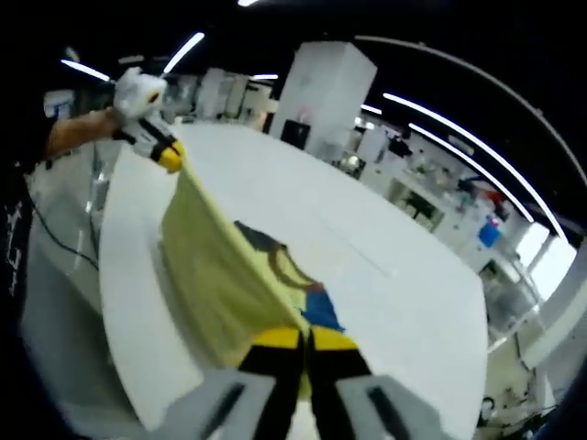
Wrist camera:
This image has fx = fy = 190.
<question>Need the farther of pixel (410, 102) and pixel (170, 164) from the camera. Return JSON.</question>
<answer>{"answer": "pixel (410, 102)"}</answer>
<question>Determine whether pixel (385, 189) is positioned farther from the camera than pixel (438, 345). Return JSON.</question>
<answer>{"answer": true}</answer>
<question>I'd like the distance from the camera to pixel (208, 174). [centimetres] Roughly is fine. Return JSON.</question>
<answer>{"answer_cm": 59}</answer>
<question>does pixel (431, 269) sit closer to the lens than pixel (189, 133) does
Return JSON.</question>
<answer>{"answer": true}</answer>
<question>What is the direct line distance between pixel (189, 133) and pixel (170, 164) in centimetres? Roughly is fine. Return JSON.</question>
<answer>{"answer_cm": 113}</answer>
